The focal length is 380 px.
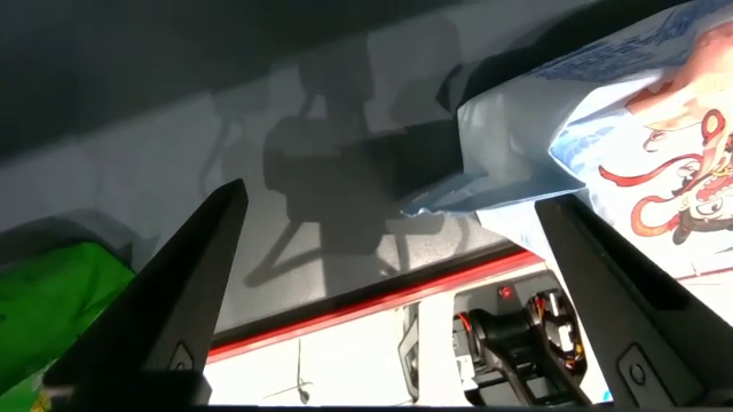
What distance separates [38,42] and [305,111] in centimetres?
15.0

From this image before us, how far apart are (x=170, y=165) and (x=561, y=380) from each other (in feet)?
3.009

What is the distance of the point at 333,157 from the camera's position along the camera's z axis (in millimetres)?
209

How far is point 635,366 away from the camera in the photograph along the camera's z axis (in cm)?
8.2

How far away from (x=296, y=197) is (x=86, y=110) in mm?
126

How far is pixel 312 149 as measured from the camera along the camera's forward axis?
209mm

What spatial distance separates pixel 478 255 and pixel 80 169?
0.230 meters

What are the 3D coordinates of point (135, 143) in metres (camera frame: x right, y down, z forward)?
(-0.128, -0.038, 0.210)

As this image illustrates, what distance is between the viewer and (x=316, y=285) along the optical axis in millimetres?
216

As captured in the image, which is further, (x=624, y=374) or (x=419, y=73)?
(x=419, y=73)

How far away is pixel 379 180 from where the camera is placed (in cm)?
21.1

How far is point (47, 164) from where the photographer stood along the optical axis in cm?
21.1

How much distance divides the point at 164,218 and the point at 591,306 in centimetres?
20.7

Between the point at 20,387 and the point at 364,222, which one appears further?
the point at 364,222

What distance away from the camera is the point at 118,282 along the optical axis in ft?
0.662

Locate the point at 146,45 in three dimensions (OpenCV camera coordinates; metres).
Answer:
(-0.120, -0.091, 0.207)

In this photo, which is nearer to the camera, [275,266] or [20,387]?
[20,387]

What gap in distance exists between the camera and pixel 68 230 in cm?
21.5

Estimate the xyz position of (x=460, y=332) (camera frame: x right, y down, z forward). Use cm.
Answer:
(24.7, 31.0, 96.5)

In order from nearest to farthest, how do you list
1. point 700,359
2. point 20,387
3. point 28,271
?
point 700,359 < point 20,387 < point 28,271

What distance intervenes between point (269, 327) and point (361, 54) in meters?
0.162

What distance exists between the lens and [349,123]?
8.18 inches

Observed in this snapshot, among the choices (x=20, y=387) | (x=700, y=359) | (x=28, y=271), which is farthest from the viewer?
(x=28, y=271)
